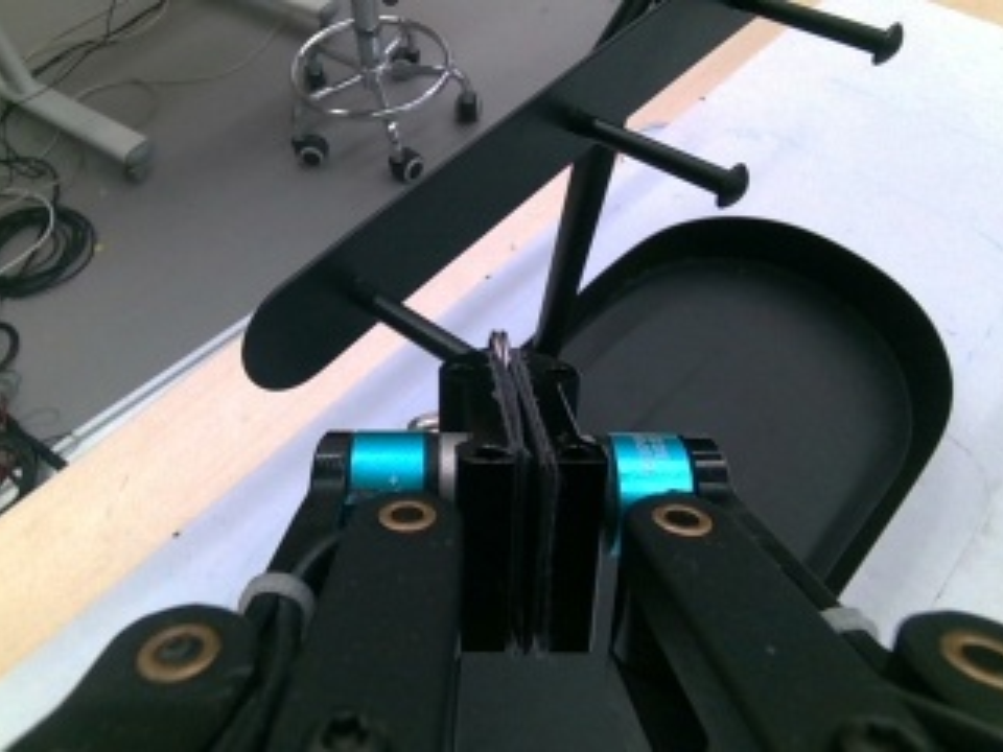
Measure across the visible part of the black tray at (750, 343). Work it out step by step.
Actual span ≈ 15.9 cm
Opposite edges: (607, 272), (920, 469)
Span in pixels = √((920 − 607)² + (469 − 272)²) = 370 px
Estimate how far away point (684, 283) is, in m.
0.352
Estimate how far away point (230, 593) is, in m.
0.281
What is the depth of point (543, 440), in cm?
8.7
